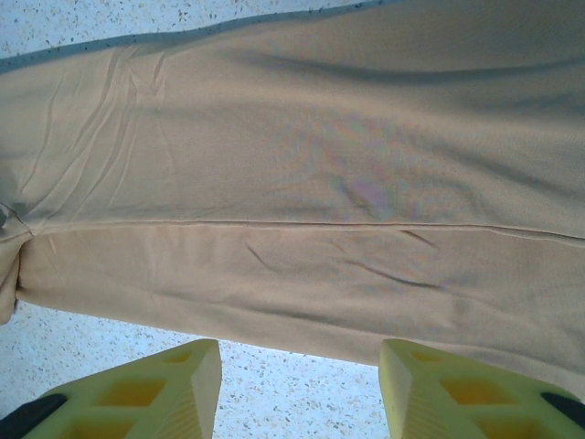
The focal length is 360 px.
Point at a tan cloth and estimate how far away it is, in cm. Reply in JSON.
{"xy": [330, 187], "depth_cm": 20.8}
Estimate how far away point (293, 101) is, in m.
0.205
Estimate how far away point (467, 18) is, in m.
0.166
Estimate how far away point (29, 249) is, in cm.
32.5
